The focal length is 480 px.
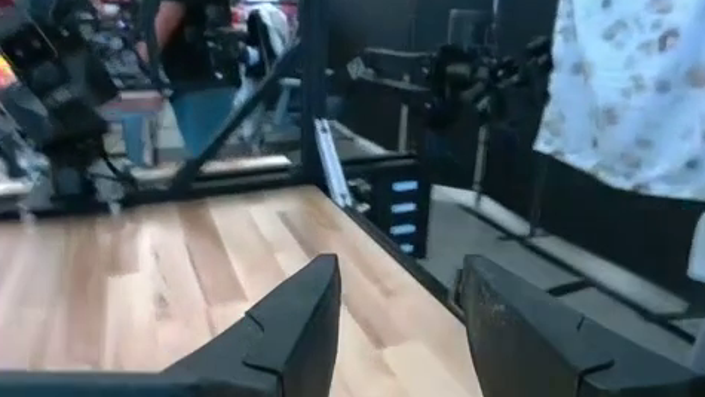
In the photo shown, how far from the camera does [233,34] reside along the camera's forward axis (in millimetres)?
1925

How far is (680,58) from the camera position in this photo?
5.895 feet

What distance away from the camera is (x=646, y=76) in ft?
6.372

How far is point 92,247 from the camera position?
23.69 inches

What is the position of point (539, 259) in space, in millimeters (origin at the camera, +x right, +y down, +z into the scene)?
(966, 314, 2460)

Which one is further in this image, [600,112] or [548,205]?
[548,205]

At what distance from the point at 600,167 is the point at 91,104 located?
2.278 meters

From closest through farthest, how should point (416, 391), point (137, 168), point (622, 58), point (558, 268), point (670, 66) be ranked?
point (416, 391), point (137, 168), point (670, 66), point (622, 58), point (558, 268)

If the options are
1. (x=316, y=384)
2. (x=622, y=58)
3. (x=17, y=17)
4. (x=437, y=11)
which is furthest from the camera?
(x=437, y=11)

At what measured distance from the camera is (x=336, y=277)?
95mm

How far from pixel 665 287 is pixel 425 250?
5.712 ft

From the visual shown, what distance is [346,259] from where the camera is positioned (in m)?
0.585

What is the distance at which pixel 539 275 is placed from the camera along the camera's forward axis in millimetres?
2299

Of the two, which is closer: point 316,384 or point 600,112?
point 316,384

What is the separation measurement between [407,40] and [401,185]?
107.41 inches

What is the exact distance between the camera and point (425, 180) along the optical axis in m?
0.909

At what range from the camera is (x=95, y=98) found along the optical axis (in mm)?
519

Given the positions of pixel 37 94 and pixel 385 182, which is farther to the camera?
pixel 385 182

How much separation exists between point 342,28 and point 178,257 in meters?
3.717

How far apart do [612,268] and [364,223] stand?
209.2 centimetres

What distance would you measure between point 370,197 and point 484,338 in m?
0.782

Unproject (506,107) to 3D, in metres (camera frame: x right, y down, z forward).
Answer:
(0.244, -0.143, 0.755)

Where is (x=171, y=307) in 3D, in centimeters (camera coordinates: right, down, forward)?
(-18.1, 10.8, 48.5)
